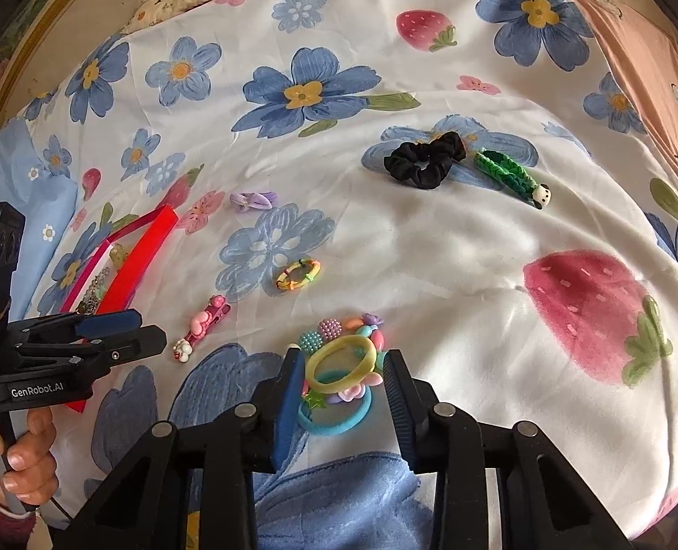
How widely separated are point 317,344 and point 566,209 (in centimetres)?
21.6

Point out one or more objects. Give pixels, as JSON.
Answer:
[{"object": "blue pillow", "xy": [11, 196]}]

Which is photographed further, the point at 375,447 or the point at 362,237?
the point at 362,237

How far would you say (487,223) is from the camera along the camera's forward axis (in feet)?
0.60

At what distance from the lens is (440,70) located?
0.40 meters

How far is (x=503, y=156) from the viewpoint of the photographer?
0.708 ft

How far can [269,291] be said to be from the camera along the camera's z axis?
0.672 feet

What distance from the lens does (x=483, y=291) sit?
0.489ft

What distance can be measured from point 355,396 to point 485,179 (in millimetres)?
204

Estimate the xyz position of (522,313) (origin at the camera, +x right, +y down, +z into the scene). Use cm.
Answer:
(9.9, 2.0, 13.0)

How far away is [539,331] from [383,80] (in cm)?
46.5

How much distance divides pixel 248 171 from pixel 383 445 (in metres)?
0.34

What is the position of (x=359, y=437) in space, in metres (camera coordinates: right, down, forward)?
(0.009, 0.076, 0.118)

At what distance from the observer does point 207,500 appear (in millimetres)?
42

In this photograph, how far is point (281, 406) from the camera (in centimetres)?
8.0

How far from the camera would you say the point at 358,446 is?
115mm

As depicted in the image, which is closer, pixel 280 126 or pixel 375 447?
pixel 375 447

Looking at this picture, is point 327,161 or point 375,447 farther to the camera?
point 327,161
